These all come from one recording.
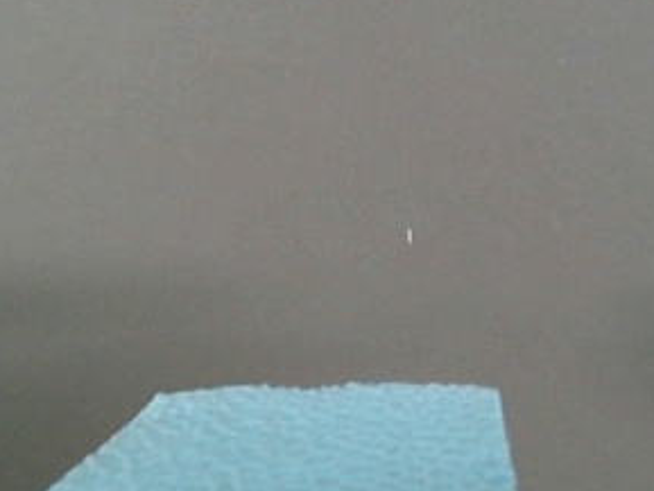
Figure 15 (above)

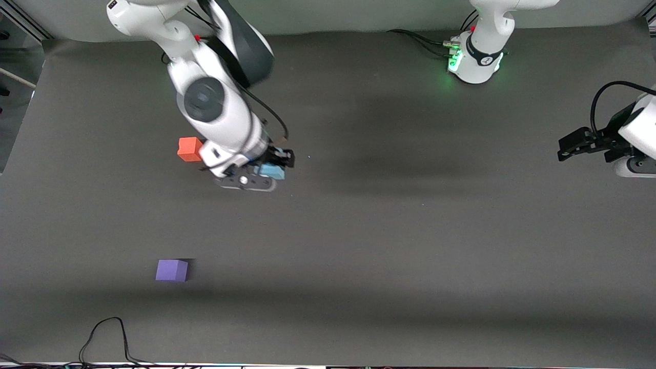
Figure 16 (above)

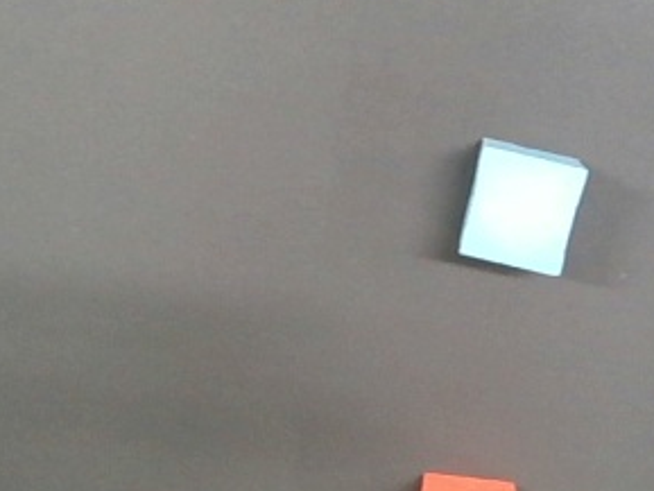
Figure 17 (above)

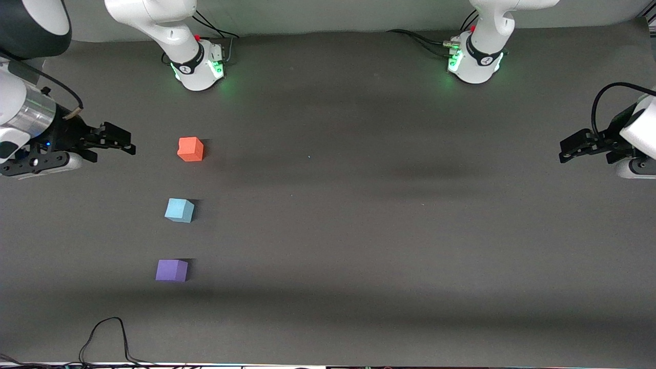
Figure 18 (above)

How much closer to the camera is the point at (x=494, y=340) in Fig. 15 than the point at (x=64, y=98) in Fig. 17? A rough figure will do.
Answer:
116 mm
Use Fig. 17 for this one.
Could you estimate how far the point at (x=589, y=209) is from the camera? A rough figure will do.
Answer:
About 533 mm
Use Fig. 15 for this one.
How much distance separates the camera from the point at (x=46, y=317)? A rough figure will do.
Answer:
About 481 mm
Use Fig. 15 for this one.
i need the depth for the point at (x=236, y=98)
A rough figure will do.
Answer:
About 438 mm
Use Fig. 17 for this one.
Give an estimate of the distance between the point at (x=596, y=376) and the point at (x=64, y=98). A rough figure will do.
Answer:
About 385 mm
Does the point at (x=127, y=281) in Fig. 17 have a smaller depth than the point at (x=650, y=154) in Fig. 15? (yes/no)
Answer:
No
